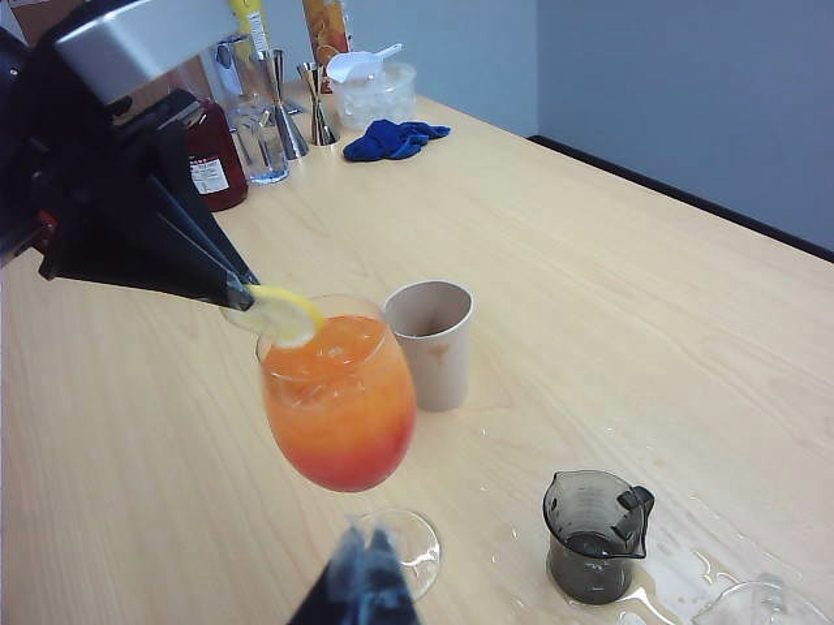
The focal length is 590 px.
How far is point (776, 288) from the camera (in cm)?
58.3
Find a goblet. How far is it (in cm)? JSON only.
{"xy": [342, 404], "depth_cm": 27.4}
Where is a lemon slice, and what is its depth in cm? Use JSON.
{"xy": [276, 313], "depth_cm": 29.4}
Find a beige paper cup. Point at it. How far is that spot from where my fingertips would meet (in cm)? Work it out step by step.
Where the fingertips would meet: at (369, 541), depth ≈ 9.6 cm
Beige paper cup: at (434, 341), depth ≈ 44.7 cm
Ahead = object depth − fingertip depth = 44.7 − 9.6 = 35.1 cm
Right of the fingertips ≈ 1.7 cm
Down from the fingertips ≈ -1.4 cm
Total distance = √(ahead² + right² + down²) = √(35.1² + 1.7² + (-1.4)²) = 35.2 cm
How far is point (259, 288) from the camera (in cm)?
28.7
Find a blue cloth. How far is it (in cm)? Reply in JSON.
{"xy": [399, 136], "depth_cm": 96.9}
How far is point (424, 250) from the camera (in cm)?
71.9
